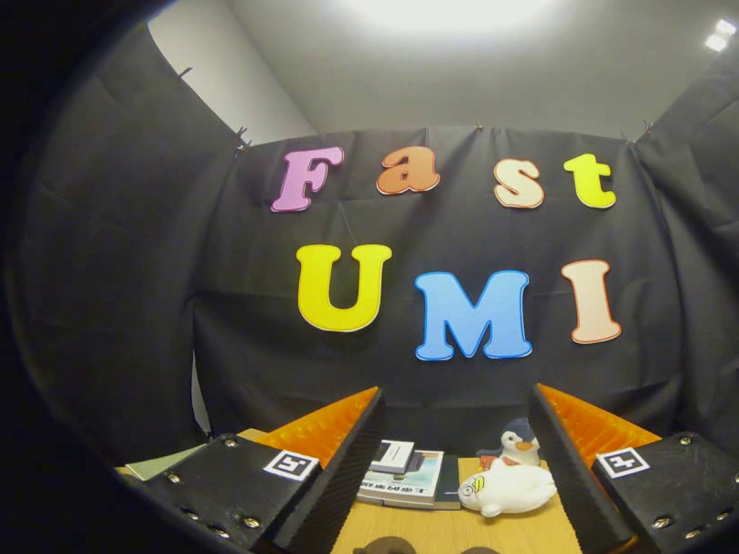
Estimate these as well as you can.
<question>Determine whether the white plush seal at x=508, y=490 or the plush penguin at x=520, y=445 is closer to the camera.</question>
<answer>The white plush seal</answer>
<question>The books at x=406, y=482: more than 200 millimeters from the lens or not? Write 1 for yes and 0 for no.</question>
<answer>1</answer>
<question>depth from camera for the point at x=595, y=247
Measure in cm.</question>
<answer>About 75.3 centimeters</answer>
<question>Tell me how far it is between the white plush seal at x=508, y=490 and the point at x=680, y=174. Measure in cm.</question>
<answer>About 118.8 centimeters</answer>
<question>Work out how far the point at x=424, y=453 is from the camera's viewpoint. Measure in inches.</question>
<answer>About 25.0 inches</answer>
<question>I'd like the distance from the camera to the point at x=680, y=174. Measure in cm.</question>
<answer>About 53.1 centimeters</answer>
